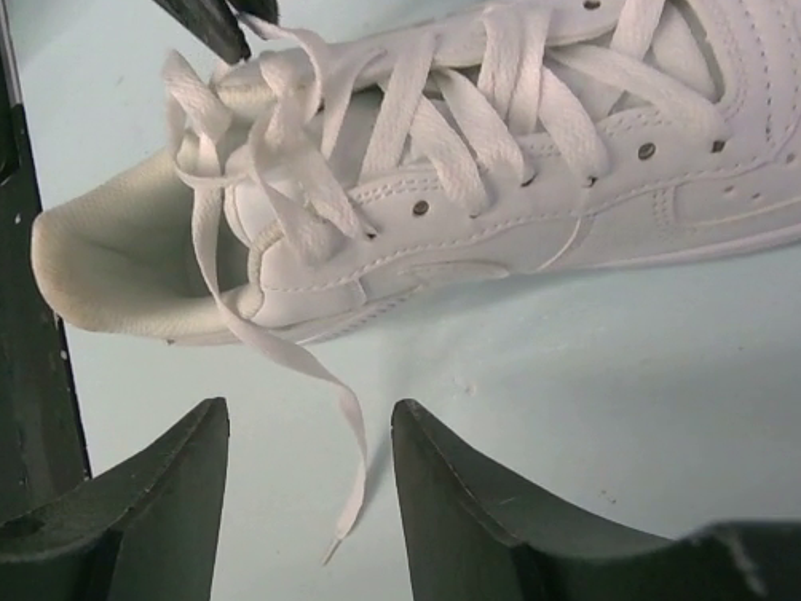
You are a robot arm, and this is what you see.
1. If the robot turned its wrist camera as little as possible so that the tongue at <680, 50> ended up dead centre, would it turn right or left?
right
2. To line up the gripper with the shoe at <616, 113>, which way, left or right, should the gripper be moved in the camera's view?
right
